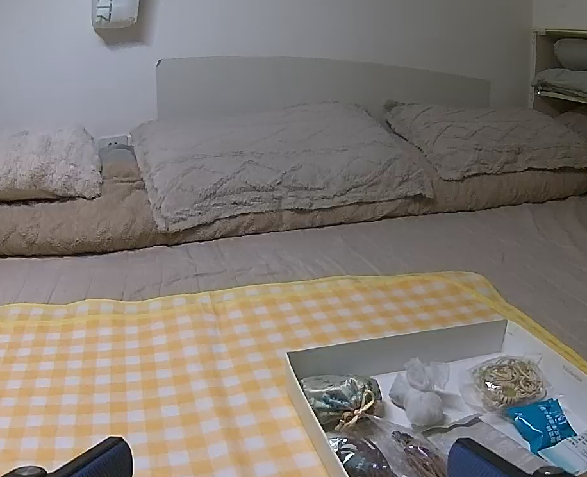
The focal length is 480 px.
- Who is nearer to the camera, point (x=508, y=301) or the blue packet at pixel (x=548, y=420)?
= blue packet at pixel (x=548, y=420)
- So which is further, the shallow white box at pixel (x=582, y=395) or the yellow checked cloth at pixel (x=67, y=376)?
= yellow checked cloth
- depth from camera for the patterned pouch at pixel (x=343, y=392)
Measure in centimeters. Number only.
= 43.6
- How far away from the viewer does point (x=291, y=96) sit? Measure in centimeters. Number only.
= 140.9
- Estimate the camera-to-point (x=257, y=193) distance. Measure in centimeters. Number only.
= 106.6
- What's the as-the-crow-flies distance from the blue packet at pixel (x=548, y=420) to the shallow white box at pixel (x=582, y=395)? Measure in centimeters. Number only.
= 7.5
